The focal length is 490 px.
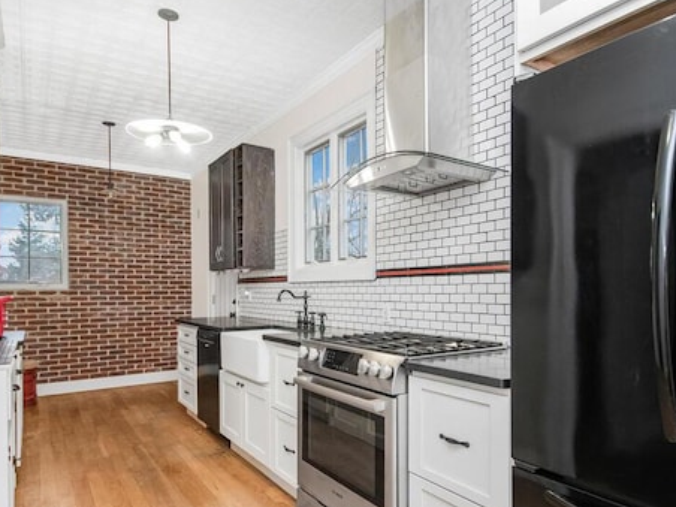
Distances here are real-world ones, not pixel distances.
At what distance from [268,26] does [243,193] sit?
164 centimetres

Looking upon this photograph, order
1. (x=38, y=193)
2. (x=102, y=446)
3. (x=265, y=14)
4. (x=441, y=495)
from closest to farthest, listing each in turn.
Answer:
(x=441, y=495), (x=265, y=14), (x=102, y=446), (x=38, y=193)

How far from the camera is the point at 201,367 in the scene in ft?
13.6

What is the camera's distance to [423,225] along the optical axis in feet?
9.10

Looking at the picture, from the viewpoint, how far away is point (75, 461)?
343 centimetres

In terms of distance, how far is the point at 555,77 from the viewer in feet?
4.11

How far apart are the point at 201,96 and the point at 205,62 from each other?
62cm

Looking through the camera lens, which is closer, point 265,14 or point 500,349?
point 500,349

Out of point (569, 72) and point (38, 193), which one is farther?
point (38, 193)

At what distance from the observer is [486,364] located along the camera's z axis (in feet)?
5.56

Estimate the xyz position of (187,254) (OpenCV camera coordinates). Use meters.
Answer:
(-2.01, 0.04, 6.60)

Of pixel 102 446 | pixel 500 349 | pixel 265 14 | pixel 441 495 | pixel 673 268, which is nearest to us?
pixel 673 268

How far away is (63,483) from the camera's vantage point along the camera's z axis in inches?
119

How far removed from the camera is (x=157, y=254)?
21.0ft

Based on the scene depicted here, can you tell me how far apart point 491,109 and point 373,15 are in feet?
3.66

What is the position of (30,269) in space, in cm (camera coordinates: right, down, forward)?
(-351, 20, 567)

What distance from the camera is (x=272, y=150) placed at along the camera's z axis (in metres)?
4.59

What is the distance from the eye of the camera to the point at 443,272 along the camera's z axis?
8.57 ft

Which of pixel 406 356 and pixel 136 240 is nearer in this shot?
pixel 406 356

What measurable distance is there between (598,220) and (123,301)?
601 centimetres

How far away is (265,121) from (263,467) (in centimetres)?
311

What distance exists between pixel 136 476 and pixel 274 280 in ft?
6.48

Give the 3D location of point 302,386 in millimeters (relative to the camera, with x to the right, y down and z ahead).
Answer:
(-172, 663, 2377)
